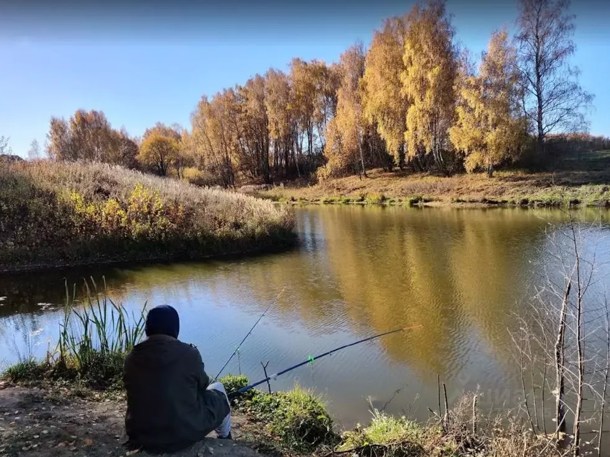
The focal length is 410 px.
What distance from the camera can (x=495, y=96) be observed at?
83.1 ft

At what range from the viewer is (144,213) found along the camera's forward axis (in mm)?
15330

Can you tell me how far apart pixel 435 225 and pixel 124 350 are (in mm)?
15728

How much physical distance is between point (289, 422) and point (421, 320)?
170 inches

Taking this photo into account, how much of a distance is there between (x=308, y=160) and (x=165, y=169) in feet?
73.5

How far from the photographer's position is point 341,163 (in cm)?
3732

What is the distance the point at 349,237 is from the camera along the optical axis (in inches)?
683

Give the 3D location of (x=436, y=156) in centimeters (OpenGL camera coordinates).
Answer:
(987, 539, -3035)

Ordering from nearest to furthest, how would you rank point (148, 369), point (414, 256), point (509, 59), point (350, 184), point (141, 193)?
point (148, 369) → point (414, 256) → point (141, 193) → point (509, 59) → point (350, 184)

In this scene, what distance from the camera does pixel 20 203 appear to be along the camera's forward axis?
14.8m

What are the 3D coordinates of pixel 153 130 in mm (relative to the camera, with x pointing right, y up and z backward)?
(-25256, 16310, -67738)

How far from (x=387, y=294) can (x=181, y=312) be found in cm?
468

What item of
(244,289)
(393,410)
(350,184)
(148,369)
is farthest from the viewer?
(350,184)

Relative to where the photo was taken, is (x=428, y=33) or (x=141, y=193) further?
(x=428, y=33)

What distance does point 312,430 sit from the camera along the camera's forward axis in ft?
13.3

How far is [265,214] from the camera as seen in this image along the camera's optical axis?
1635 centimetres

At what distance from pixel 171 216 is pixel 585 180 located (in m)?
22.6

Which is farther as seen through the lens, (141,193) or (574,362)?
(141,193)

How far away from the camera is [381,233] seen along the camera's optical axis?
17.7 meters

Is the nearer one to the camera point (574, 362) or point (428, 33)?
point (574, 362)

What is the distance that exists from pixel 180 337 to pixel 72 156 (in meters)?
53.4

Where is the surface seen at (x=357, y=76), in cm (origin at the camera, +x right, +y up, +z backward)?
(468, 1363, -3643)

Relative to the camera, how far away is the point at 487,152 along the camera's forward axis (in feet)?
86.1
